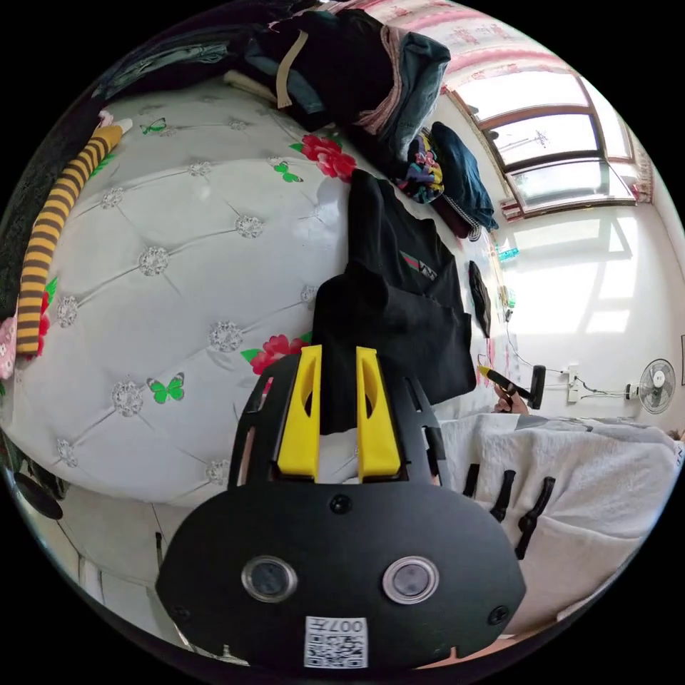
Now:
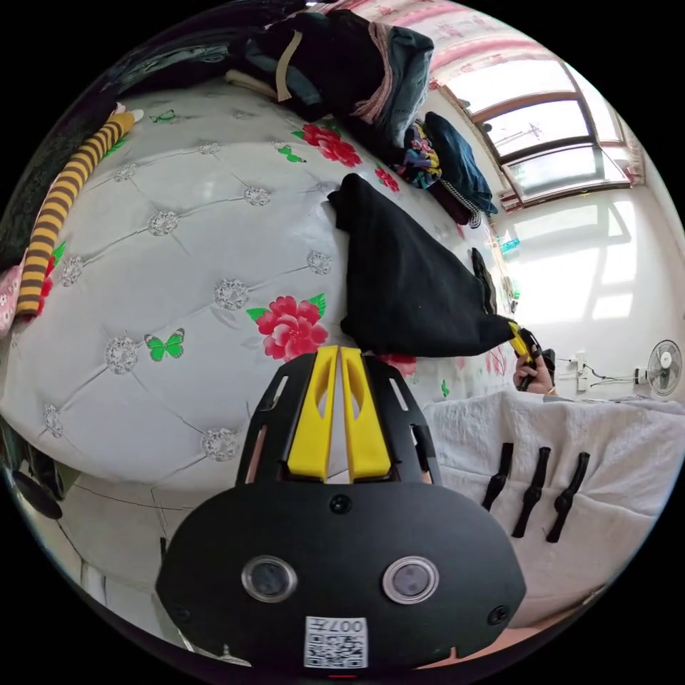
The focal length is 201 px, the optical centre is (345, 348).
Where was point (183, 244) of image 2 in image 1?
[176, 285]
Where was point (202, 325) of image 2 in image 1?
[200, 369]
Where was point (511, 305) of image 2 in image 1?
[506, 313]
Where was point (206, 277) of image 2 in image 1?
[201, 321]
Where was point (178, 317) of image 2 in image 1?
[176, 361]
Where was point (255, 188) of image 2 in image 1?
[248, 216]
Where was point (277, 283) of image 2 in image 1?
[271, 322]
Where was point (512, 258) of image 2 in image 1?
[510, 267]
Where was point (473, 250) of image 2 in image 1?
[470, 263]
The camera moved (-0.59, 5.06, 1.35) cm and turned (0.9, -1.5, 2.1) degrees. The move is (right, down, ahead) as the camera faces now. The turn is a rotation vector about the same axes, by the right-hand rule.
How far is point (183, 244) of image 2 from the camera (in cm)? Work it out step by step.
Same point in image 1: (176, 285)
Lens distortion: too large to triangulate
Depth ≈ 15.0 cm
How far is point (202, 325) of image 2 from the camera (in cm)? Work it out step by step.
Same point in image 1: (200, 369)
Lens distortion: too large to triangulate
Depth ≈ 16.1 cm
